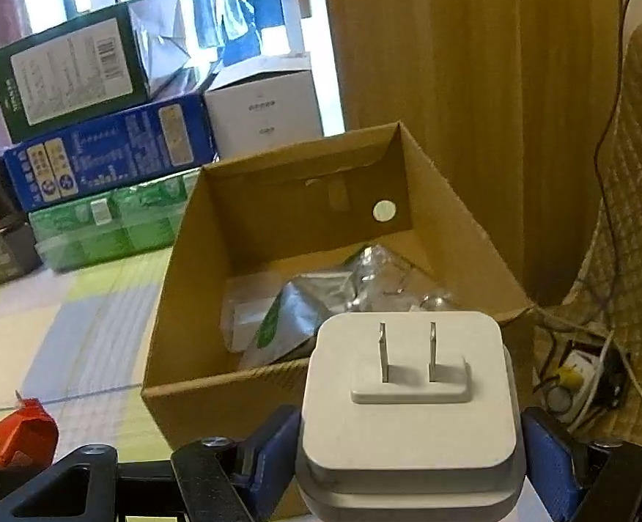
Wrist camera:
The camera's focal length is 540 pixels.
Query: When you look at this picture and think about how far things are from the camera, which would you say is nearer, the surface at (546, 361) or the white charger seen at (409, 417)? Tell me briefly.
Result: The white charger seen at (409, 417) sits closer.
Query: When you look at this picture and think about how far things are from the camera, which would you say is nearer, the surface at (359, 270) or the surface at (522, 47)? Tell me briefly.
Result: The surface at (359, 270) sits closer.
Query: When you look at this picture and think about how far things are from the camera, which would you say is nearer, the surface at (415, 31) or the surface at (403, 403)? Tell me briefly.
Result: The surface at (403, 403) sits closer.
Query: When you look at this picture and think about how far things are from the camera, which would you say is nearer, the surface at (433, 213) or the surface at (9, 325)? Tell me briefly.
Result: The surface at (433, 213) sits closer.
